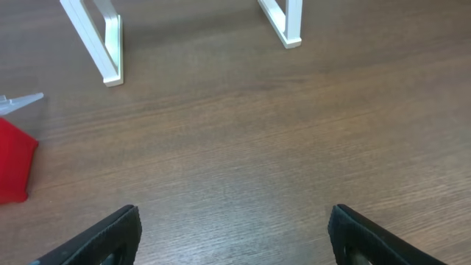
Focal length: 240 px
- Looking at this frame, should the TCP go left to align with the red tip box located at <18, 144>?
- yes
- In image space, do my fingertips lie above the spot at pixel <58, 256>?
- Yes.
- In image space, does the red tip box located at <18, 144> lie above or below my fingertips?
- In the picture, the red tip box located at <18, 144> is above the fingertips.
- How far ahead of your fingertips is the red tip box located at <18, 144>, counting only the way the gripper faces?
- Around 166 millimeters to go.
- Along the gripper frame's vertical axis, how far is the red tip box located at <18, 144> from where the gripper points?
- Move 71 millimeters down.
